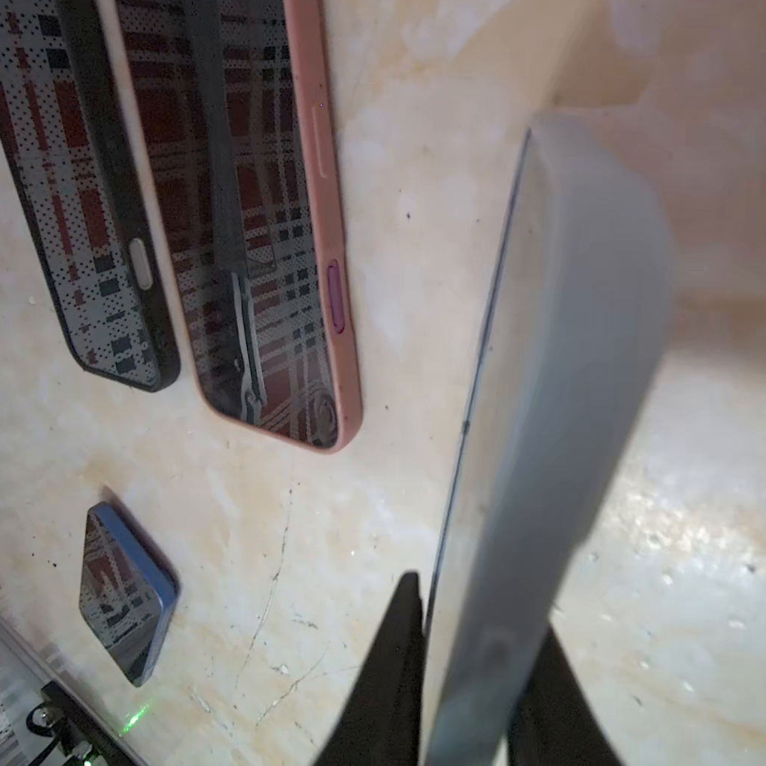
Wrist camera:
Input: Hooking the black case @ (70, 170) and towing it leftward across the picture would take it which way, away from the centre or toward the centre?
(a) away from the centre (b) toward the centre
Output: a
Input: Were the pink case @ (233, 170) exchanged with an item placed at the very middle of the picture, in which direction, left or right, would the pink case @ (233, 170) be carried?
(a) left (b) right
Output: b
Input: If the image were rotated by four quarter turns, would the black case @ (70, 170) sit on the right or left?
(a) left (b) right
Output: a
